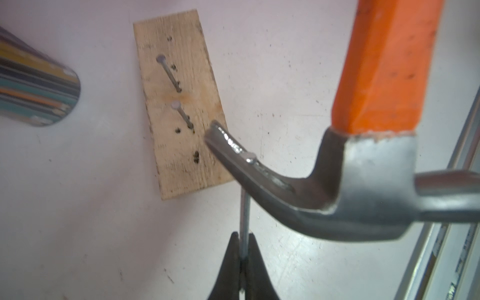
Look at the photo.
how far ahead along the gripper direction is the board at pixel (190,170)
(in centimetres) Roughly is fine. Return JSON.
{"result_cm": 8}
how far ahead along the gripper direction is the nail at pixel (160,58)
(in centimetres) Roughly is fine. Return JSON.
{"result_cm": 10}
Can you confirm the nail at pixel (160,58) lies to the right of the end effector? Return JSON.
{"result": false}
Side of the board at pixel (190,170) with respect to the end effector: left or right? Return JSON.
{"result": "left"}
